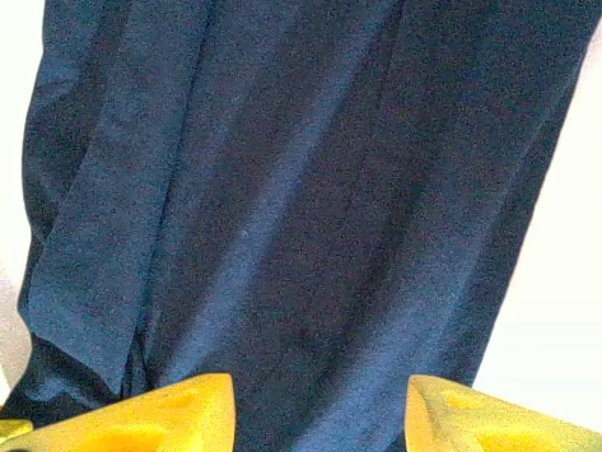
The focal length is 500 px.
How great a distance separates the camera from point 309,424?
0.24 m

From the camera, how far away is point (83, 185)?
0.26 metres

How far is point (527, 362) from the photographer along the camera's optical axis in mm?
213

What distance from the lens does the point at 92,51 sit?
0.25 metres

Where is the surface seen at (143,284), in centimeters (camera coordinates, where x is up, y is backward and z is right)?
(-3.0, -25.7, -8.0)

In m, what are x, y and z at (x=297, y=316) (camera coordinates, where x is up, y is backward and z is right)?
(-0.043, -0.239, -0.002)

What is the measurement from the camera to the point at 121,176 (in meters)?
0.26

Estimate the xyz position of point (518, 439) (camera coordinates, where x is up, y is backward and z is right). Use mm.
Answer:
(-31, -71, 31)

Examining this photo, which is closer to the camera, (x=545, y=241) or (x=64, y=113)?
(x=545, y=241)

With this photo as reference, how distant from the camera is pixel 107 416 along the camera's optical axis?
7.4cm

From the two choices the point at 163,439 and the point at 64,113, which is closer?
the point at 163,439

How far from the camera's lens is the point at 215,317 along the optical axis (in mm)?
252

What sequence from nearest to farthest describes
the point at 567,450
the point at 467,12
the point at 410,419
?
1. the point at 567,450
2. the point at 410,419
3. the point at 467,12

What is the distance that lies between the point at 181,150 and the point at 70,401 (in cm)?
15.6

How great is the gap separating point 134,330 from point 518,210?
194 millimetres

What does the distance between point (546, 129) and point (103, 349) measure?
0.769ft

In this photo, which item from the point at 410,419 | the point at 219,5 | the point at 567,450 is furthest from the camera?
the point at 219,5

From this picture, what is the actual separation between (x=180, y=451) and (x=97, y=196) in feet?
0.71

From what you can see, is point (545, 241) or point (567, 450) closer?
point (567, 450)

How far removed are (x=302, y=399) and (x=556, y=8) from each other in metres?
0.20

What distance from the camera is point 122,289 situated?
25.7 cm

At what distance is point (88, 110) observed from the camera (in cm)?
25.8

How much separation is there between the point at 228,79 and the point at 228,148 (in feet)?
0.10
